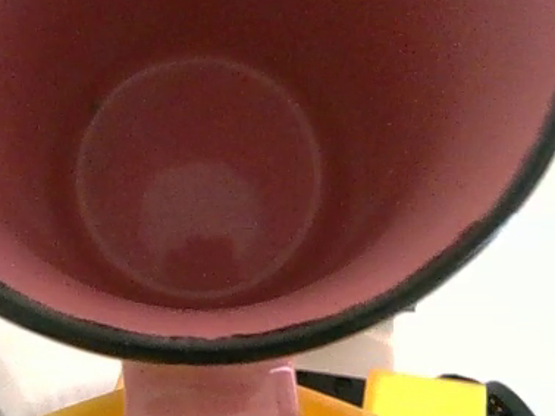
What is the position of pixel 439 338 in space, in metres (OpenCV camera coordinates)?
(0.202, 0.165, 0.741)

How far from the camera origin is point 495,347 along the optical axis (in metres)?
0.742

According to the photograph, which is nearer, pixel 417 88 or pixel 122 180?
pixel 417 88

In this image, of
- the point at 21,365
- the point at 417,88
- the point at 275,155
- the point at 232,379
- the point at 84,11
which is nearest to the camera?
the point at 232,379

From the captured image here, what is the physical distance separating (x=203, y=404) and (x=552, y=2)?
0.061 metres

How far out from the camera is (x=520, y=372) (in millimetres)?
741

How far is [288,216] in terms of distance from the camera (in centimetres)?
14.0

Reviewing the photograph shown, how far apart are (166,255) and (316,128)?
4.9 cm

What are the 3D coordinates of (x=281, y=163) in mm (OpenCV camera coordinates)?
(1, -11, 142)

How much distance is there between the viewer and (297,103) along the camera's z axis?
5.39 inches

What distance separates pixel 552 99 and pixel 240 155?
0.292ft

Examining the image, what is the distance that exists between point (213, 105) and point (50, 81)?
0.040 m

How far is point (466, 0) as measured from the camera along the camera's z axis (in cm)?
8.6

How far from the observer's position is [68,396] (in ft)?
2.414

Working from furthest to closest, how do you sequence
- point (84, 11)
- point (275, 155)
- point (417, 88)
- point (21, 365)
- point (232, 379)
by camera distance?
point (21, 365) → point (275, 155) → point (84, 11) → point (417, 88) → point (232, 379)

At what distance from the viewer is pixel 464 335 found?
0.742m

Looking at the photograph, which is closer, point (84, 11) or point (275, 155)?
point (84, 11)

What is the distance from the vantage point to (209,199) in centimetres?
15.0

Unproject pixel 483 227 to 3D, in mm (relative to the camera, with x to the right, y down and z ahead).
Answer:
(23, 2, 67)

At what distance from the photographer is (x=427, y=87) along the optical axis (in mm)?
95

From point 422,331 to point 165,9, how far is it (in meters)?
0.676

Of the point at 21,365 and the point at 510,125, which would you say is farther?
the point at 21,365
